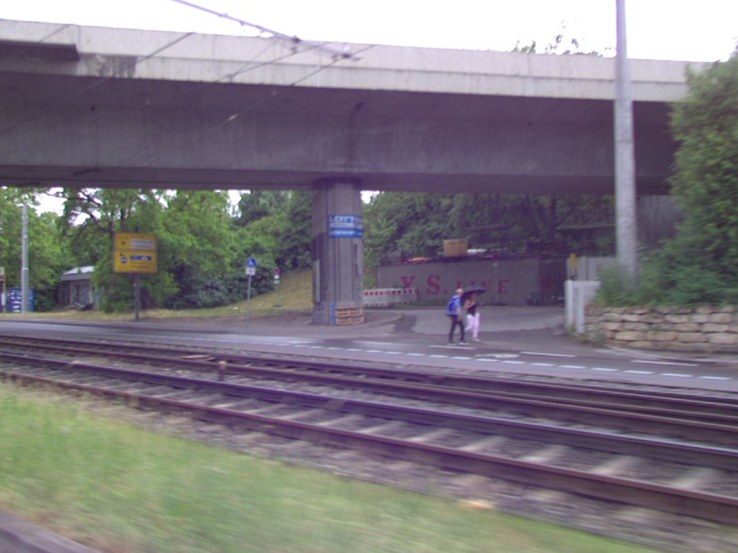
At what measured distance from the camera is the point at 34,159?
2618 cm

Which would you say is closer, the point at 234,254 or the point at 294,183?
the point at 294,183

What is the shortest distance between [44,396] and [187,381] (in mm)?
2569

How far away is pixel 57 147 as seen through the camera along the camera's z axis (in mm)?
26261

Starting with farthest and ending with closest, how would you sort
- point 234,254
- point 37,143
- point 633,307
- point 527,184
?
point 234,254 → point 527,184 → point 37,143 → point 633,307

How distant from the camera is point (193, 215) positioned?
50.9 meters

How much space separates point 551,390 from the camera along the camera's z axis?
400 inches

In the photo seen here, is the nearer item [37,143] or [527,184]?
[37,143]

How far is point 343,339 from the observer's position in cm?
2682

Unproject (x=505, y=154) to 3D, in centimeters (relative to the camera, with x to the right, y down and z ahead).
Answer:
(600, -521, 3084)

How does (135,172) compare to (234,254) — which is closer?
(135,172)

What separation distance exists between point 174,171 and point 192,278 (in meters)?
31.1

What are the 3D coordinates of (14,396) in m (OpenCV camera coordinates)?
(-5.31, 1.74, 10.19)

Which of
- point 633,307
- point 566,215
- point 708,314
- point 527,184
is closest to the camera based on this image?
point 708,314

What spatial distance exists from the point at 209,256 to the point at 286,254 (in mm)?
14758

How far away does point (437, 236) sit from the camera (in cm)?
4910

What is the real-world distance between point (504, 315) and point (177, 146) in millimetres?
18623

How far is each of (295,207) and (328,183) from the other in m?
32.4

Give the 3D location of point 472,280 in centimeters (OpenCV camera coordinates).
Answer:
(603, 25, 4095)

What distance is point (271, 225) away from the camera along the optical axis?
220 feet

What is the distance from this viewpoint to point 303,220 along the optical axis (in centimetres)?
6252

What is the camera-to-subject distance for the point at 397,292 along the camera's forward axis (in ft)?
147

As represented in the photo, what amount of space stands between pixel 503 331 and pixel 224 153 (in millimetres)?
13199
